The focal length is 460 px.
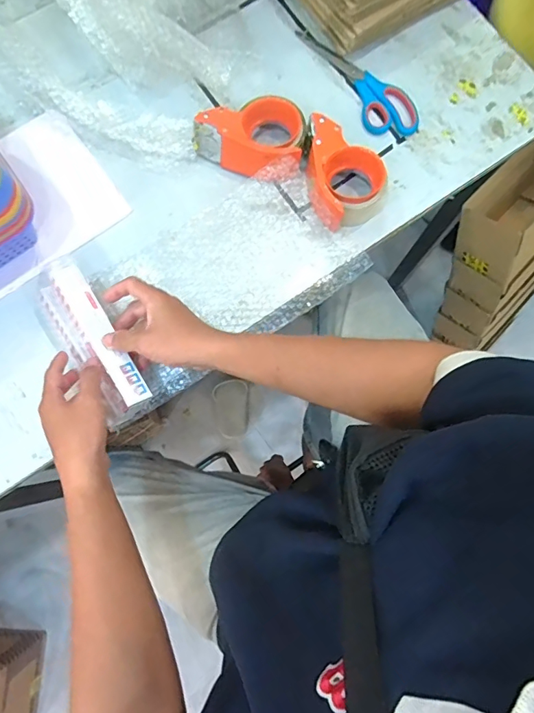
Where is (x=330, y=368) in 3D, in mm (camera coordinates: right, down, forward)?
(61, 11, 442)

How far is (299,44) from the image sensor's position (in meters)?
0.701

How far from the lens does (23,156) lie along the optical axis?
2.129 ft

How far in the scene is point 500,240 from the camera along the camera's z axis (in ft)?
2.270

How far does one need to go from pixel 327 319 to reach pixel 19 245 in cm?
44.4

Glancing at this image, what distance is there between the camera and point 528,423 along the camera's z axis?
24.5 centimetres

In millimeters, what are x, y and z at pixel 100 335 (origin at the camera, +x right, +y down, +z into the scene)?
(-191, -24, 531)

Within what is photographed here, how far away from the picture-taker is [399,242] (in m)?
1.474

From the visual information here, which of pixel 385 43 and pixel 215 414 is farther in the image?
pixel 215 414

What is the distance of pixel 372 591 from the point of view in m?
0.264

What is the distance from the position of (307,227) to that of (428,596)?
500mm

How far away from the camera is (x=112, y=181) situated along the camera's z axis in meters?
0.648

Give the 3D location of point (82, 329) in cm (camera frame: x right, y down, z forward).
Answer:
(-21.2, -3.1, 53.3)

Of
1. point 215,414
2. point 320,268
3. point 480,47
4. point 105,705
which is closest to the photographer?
point 105,705

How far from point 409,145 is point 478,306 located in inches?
13.26

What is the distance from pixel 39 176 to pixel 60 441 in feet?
1.292

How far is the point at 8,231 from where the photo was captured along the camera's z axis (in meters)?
0.549

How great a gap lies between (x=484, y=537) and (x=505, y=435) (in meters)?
0.055

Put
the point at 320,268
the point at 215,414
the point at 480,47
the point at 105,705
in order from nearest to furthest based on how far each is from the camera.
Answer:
the point at 105,705
the point at 320,268
the point at 480,47
the point at 215,414

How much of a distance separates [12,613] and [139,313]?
1.159m

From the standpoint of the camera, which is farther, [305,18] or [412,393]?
[305,18]

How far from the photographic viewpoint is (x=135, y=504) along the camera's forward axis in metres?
0.631

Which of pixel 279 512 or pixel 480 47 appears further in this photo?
pixel 480 47
